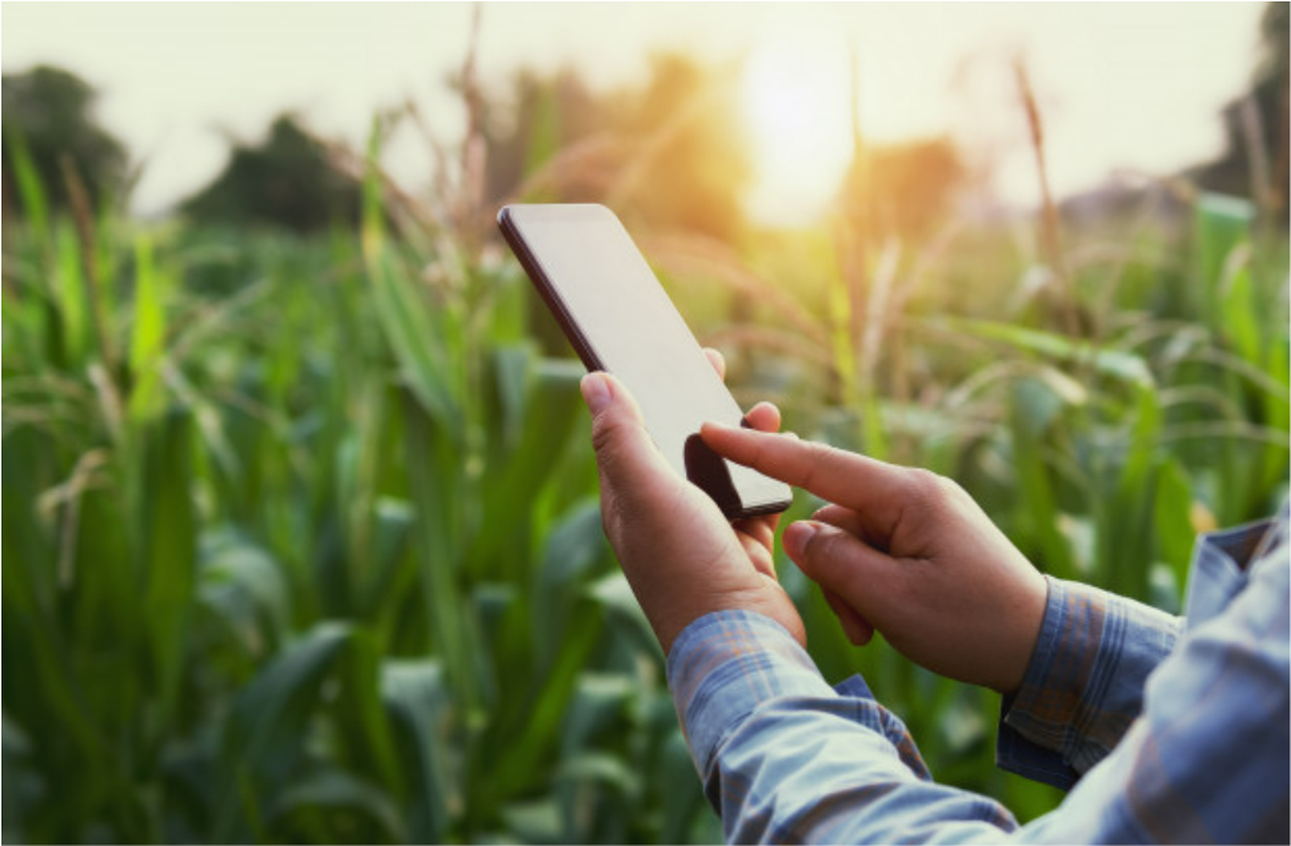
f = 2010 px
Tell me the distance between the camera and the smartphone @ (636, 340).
30.1 inches
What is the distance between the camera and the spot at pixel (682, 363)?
30.4 inches
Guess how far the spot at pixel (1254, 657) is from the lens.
19.7 inches
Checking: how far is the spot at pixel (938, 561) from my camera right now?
26.8 inches
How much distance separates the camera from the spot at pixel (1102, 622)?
26.7 inches
